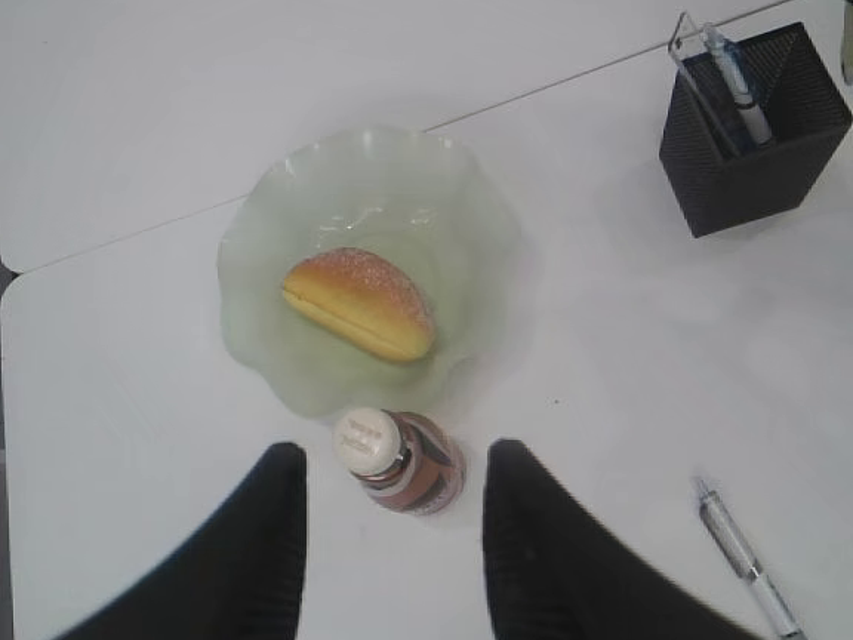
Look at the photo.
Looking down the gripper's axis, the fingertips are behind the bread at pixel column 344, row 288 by 36 centimetres.
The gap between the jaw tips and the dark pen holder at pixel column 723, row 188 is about 39 centimetres.
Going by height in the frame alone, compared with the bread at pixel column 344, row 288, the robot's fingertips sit lower.
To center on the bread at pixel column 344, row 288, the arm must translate left.
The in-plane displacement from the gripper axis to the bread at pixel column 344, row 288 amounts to 3 centimetres left and 9 centimetres down.
